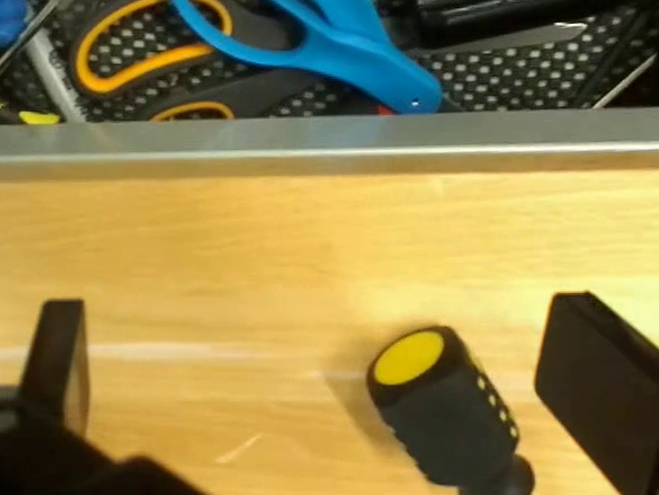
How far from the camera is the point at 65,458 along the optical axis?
0.096m

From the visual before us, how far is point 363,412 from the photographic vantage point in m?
0.292

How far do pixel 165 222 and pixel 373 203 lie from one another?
66 mm

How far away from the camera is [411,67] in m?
0.377

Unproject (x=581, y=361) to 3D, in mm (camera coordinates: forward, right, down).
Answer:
(151, 43, 20)

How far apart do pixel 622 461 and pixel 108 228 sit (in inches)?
6.78

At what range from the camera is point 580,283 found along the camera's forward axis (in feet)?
0.940

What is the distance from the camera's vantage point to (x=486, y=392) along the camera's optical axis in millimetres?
282

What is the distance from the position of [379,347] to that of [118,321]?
0.088 m

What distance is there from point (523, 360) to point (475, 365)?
0.024 meters

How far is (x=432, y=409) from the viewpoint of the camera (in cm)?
27.9

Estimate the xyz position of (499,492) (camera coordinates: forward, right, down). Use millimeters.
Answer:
(298, 59, 86)

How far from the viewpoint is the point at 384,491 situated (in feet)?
1.002

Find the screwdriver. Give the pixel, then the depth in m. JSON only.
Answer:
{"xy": [446, 408], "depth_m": 0.280}

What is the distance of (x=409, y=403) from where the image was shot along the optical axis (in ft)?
0.911
